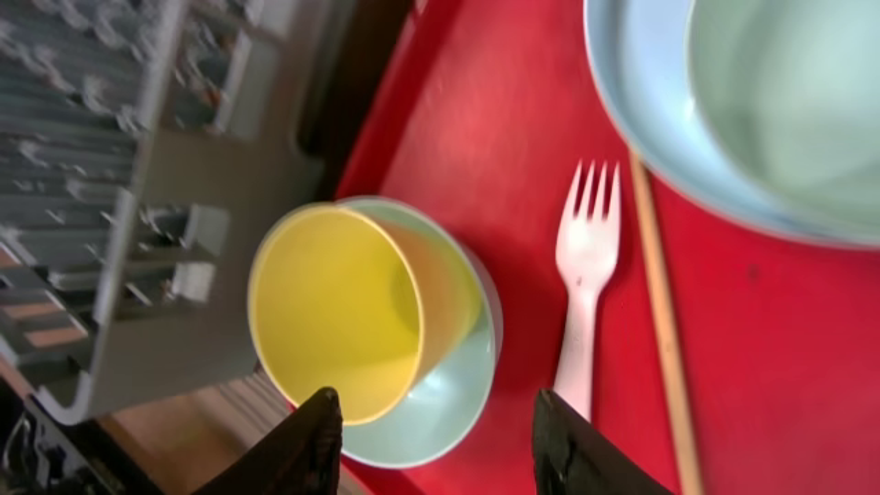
Q: Which lateral direction should the end effector move to get clear of the pale green bowl at (399, 442)?
1. right
2. left
A: 1
Q: In this photo, is the fork at (587, 239) on the left or the right side of the gripper?
1. left
2. right
A: 2
Q: For the fork at (587, 239) to reach the pale green bowl at (399, 442), which vertical direction in the image does it need to move?
1. down
2. up
A: 1
